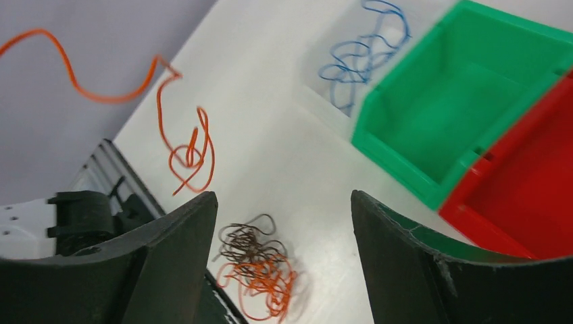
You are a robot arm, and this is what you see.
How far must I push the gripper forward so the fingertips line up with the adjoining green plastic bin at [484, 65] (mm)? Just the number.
213
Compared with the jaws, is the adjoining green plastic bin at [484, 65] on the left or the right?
right
